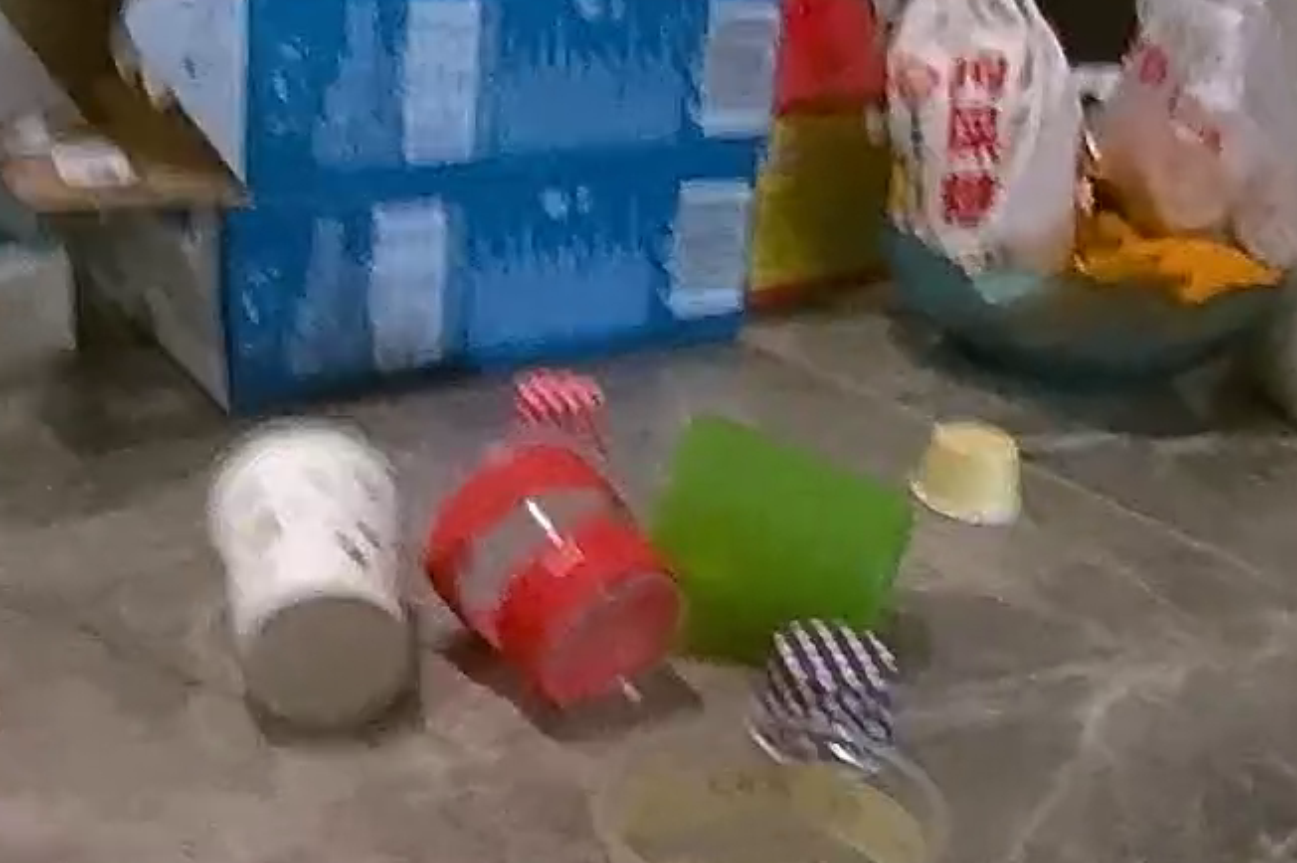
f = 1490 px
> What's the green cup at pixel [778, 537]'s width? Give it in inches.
It's about 3.3 inches across.
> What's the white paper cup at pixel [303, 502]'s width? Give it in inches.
It's about 2.2 inches across.
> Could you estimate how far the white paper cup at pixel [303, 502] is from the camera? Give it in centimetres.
47.0 centimetres, roughly.
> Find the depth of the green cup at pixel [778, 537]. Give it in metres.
Around 0.498 metres.
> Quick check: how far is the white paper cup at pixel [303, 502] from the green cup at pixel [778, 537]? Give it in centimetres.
15.8 centimetres or so.
